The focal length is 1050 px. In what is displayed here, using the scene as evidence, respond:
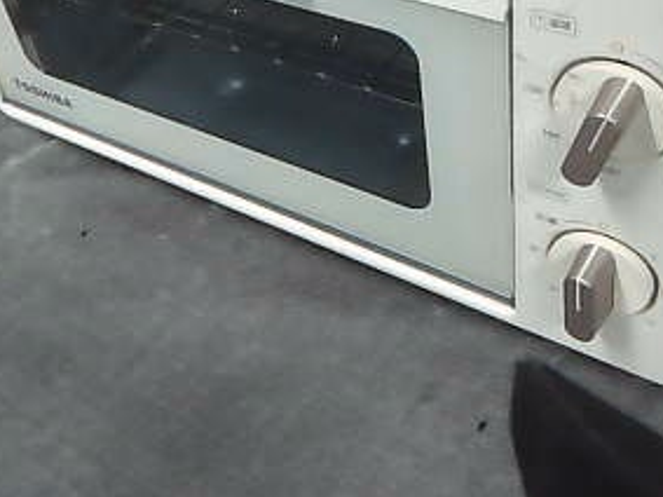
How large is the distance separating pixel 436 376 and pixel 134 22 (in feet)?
0.765

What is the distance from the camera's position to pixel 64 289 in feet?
1.624

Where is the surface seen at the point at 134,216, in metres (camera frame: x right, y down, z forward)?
(-0.098, -0.015, 0.522)

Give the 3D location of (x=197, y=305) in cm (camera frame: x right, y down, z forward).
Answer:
(-6.0, 2.6, 48.0)

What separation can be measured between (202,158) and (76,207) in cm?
8.7

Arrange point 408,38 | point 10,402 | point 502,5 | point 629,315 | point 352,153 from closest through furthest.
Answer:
point 502,5 < point 408,38 < point 629,315 < point 352,153 < point 10,402

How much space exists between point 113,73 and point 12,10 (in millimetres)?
58

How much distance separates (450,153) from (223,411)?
0.484 feet

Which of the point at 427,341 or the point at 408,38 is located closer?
the point at 408,38

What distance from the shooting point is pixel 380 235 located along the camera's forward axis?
443mm

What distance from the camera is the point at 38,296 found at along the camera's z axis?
19.47 inches

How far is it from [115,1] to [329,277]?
18.7 cm

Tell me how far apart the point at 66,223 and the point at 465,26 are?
266mm

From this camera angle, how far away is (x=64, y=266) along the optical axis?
1.657ft

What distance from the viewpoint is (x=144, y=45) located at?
1.678ft

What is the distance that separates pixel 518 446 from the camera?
127 mm

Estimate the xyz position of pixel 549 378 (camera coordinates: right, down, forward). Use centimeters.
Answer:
(2.4, 1.4, 12.3)

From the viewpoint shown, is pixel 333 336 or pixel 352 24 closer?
pixel 352 24

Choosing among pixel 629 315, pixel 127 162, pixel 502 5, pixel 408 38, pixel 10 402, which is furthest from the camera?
pixel 127 162

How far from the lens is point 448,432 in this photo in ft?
1.406

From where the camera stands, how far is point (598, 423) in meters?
0.110

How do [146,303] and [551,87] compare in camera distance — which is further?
[146,303]

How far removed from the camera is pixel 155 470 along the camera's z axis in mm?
429
